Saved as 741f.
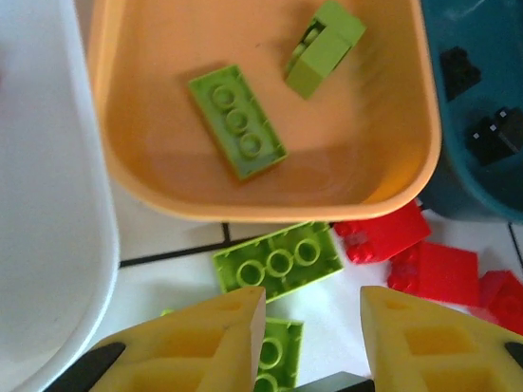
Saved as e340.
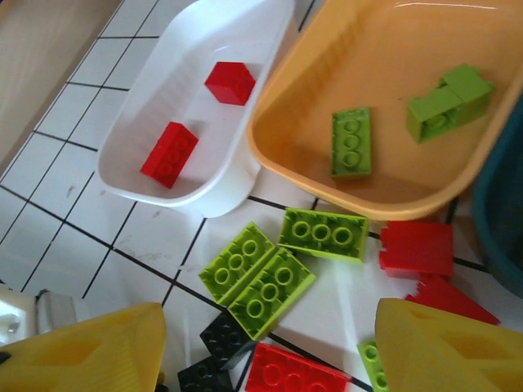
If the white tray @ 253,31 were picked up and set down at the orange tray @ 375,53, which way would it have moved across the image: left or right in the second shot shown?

right

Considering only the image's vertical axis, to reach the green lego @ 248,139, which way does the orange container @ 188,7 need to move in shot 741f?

down

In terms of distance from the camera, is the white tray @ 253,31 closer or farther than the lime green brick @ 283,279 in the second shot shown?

farther

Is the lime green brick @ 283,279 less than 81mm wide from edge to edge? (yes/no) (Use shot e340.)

yes

